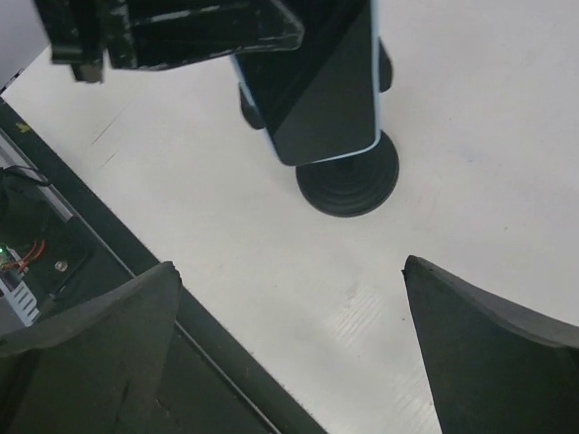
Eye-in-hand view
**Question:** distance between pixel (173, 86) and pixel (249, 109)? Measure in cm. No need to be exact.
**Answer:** 33 centimeters or so.

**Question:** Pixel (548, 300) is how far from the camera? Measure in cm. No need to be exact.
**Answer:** 34 centimeters.

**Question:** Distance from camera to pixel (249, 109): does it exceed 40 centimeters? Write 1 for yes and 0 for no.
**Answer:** 0

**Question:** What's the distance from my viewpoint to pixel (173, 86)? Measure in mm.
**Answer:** 522 millimeters.

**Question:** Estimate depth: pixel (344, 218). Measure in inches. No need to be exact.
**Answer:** I'd say 16 inches.

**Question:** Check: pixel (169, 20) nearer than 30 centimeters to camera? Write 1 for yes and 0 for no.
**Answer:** 1

